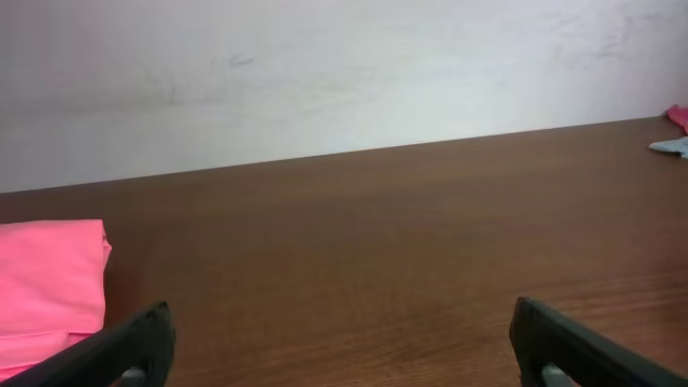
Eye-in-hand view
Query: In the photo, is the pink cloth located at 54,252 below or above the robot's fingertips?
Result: Above
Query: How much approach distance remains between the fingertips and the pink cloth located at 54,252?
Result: 7.6 in
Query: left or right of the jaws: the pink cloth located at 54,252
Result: Left
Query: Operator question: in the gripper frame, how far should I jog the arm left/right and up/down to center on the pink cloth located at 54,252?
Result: Left by 10.7 in and down by 4.6 in
